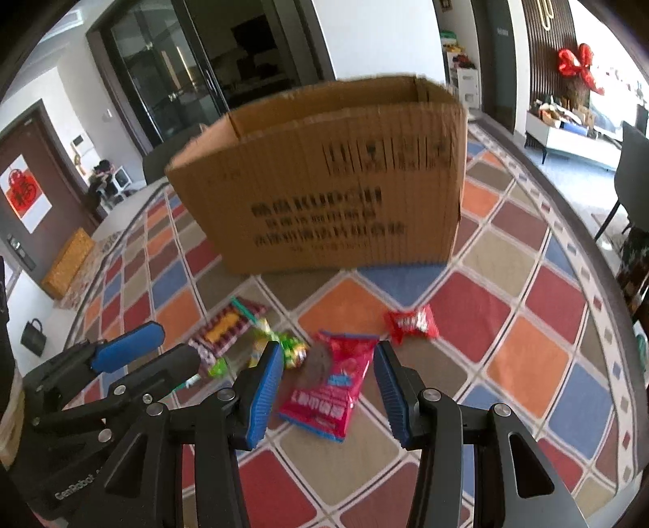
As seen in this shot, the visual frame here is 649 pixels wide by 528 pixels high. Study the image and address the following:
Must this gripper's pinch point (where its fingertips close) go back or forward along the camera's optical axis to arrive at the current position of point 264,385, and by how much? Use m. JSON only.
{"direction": "back", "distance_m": 0.043}

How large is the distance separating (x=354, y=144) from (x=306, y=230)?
8.5 centimetres

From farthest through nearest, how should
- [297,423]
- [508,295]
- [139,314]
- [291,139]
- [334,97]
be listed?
1. [139,314]
2. [334,97]
3. [508,295]
4. [297,423]
5. [291,139]

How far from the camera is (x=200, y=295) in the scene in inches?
10.84

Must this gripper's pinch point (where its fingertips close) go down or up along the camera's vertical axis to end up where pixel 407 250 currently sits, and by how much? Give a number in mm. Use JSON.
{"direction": "up", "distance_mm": 61}

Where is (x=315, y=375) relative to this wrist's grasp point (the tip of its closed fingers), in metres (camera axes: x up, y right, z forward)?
(-0.034, -0.011, 0.045)

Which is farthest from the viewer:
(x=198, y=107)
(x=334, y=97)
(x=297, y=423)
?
(x=198, y=107)

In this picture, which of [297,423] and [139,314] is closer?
[297,423]

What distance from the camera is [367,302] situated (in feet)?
0.710

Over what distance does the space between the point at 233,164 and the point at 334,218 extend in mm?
86

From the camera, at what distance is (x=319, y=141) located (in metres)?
0.135

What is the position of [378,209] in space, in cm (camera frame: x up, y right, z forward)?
(5.1, 3.7, 17.5)

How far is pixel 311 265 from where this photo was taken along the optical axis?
242 millimetres

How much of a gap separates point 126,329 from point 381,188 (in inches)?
15.06

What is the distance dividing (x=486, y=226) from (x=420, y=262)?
101mm

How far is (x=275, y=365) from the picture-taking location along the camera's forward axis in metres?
0.104

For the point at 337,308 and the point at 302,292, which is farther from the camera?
the point at 302,292

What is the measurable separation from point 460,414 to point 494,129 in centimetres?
57.6

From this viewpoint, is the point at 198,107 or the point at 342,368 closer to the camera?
the point at 342,368

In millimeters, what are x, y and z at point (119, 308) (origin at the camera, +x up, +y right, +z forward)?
(-50, -357, 314)

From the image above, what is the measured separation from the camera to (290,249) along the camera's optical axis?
225 mm

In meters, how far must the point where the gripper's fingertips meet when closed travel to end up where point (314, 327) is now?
0.086

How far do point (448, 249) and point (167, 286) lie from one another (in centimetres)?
35.4

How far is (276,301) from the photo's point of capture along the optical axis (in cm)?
24.1

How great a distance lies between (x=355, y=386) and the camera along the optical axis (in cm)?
15.8

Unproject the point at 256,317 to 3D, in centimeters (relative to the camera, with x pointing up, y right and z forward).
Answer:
(-3.4, -6.5, 21.8)

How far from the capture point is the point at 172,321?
262mm
